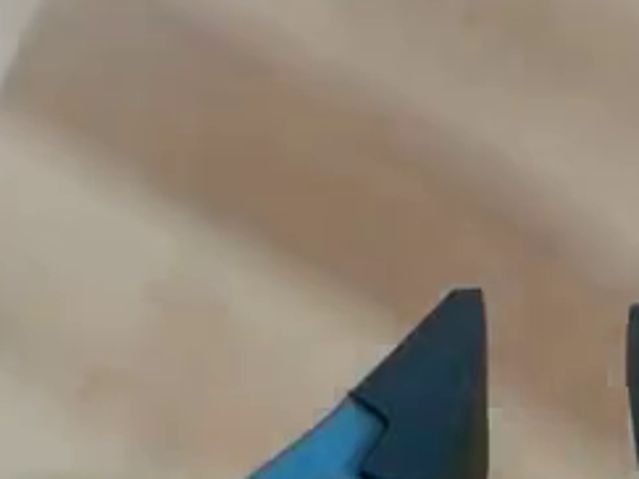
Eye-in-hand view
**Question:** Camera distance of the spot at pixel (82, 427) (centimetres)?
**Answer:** Roughly 20.8 centimeters.

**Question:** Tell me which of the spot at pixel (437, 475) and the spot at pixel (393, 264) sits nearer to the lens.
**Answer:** The spot at pixel (437, 475) sits closer.

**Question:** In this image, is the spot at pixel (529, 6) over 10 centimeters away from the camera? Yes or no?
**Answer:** Yes

